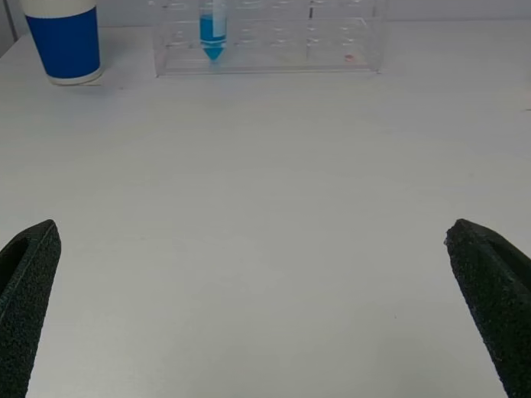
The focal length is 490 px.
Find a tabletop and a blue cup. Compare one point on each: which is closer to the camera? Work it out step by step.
Tabletop: at (228, 282), depth ≈ 29.1 cm
Blue cup: at (61, 31), depth ≈ 48.3 cm
Compare the depths: 29.1 < 48.3
Closer to the camera: tabletop
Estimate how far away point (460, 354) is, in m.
0.247
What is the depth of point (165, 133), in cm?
43.3
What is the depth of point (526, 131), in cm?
41.1
